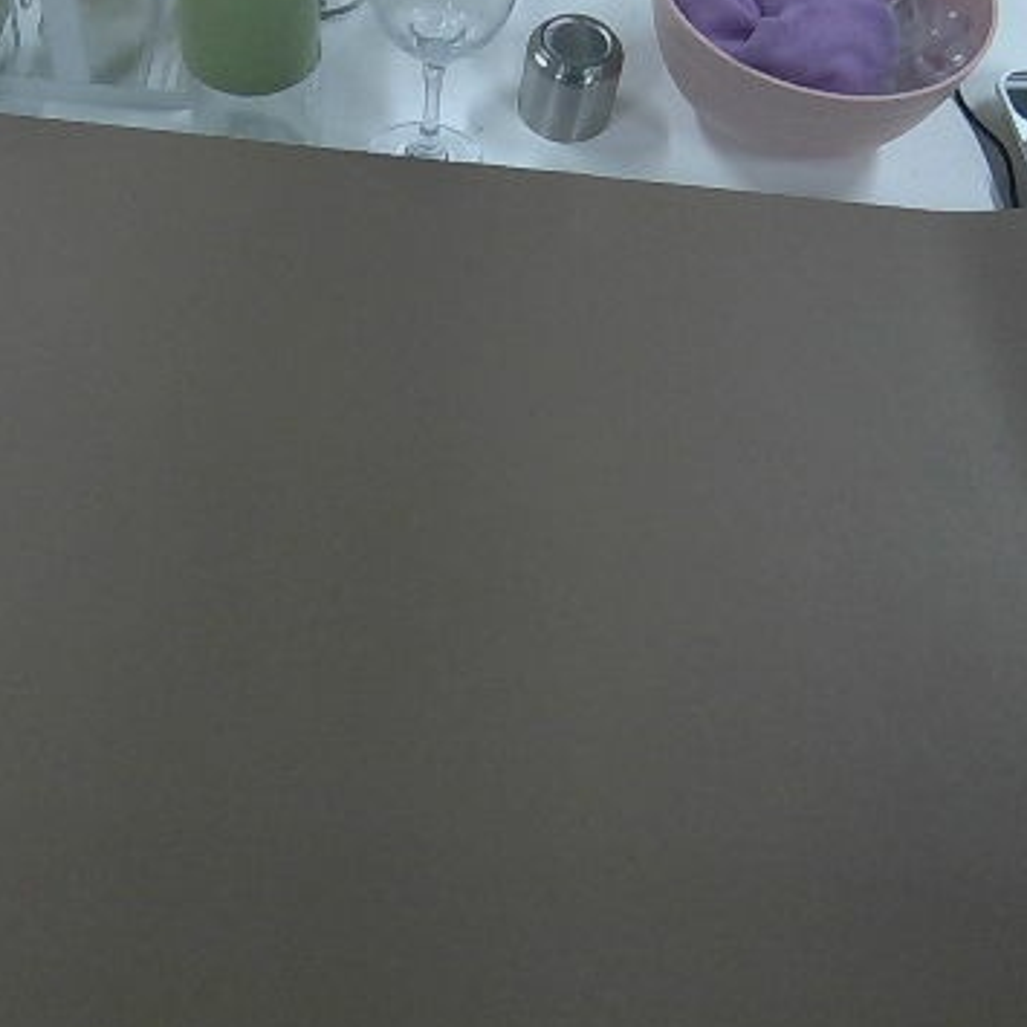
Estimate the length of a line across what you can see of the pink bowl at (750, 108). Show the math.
Actual size ~ 19.7 cm
Opposite edges: (652, 11), (996, 11)
Size in pixels = 996 - 652 = 344 px
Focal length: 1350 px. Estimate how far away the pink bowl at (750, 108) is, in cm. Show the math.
Depth = focal length * actual size / size in pixels = 1350 * 19.7 / 344 = 77.3 cm
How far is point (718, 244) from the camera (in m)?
0.627
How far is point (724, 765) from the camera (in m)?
0.491
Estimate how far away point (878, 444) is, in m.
0.575
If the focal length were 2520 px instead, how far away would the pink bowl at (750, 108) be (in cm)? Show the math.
Depth = focal length * actual size / size in pixels = 2520 * 19.7 / 344 = 144.3 cm
